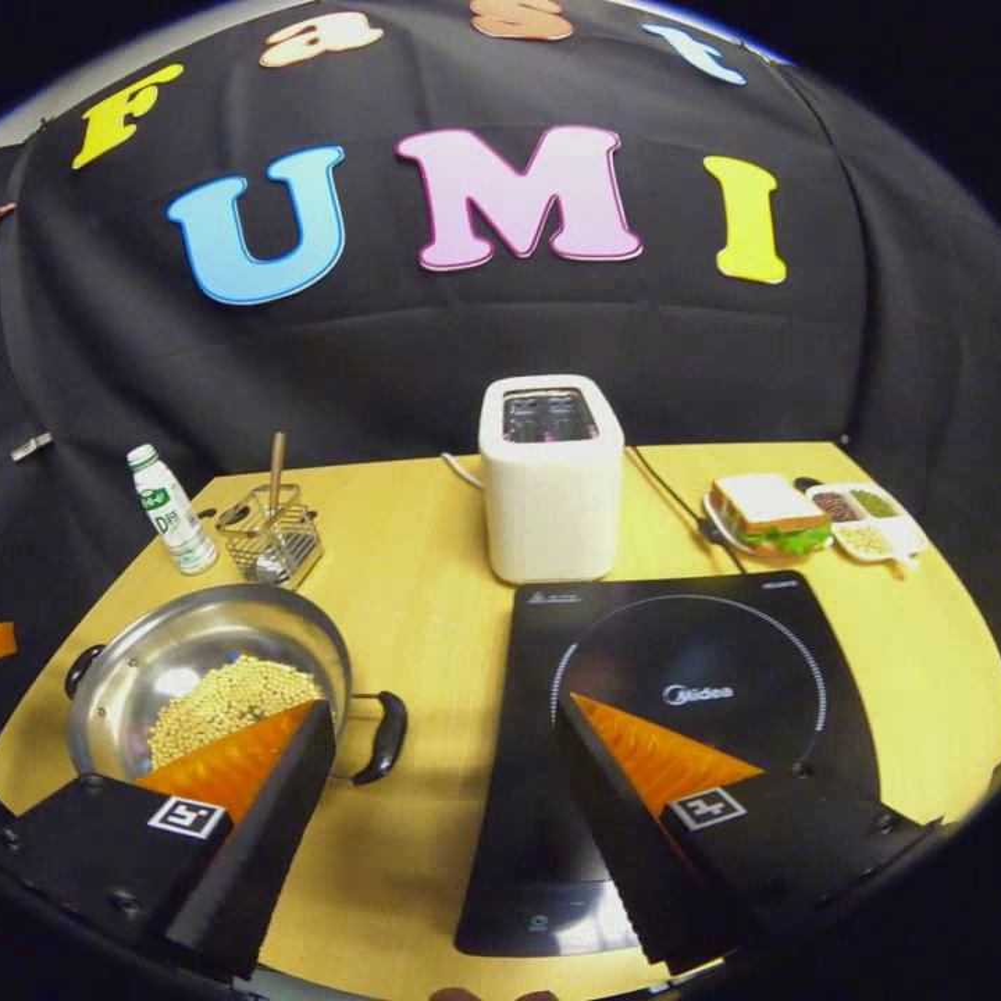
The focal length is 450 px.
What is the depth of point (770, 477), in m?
0.441
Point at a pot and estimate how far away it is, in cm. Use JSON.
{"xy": [230, 620], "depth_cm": 39.6}
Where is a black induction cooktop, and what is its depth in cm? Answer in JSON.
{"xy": [705, 651], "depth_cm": 26.7}
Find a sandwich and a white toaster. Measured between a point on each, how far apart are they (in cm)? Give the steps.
Sandwich: pixel (779, 523), depth ≈ 36.3 cm
White toaster: pixel (551, 433), depth ≈ 38.5 cm
Offset in the image plane ≈ 27.0 cm
Depth offset = 38.5 - 36.3 = 2.2 cm
Distance = √(offset in the image plane² + depth offset²) = √(27.0² + 2.2²) = 27.1 cm
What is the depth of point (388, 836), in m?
0.227
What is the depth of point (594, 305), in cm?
62.1
